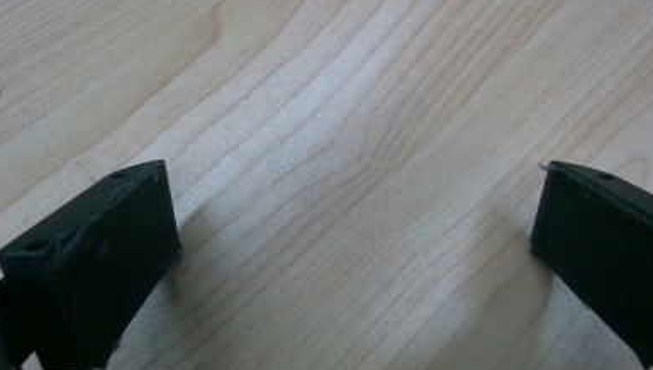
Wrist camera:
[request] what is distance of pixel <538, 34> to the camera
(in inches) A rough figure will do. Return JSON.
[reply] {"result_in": 5}
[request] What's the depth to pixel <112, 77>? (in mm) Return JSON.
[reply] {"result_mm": 121}
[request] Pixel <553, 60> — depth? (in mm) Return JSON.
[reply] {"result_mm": 125}
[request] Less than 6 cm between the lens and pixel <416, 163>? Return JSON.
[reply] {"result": false}
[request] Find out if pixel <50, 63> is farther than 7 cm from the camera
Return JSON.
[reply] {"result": true}
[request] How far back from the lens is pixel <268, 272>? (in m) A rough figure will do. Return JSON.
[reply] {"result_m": 0.10}
